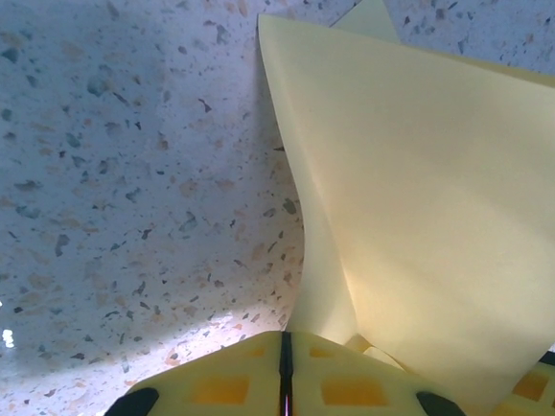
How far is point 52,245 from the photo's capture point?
7.9 centimetres

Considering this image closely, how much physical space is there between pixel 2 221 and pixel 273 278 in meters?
0.065

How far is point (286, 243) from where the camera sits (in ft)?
0.342

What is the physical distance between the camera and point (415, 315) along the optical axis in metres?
0.112

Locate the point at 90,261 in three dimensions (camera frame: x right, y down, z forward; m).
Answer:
(-0.042, 0.012, 0.083)

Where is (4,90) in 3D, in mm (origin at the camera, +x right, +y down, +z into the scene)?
(-49, -21, 68)

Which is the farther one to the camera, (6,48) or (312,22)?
(312,22)

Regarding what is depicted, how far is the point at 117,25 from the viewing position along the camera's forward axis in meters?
0.072

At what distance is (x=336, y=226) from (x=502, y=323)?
0.052 metres

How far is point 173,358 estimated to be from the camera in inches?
3.96

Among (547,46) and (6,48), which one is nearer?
(6,48)

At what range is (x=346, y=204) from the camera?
101 mm

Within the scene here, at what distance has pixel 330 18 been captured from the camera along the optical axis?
8.9 cm

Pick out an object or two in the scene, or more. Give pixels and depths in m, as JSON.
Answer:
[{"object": "paper plane", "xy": [435, 203], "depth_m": 0.090}]

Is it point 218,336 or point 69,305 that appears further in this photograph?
point 218,336

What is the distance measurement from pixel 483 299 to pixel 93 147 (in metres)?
0.102

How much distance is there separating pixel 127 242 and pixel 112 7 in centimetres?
4.8

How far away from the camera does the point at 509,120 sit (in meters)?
0.074
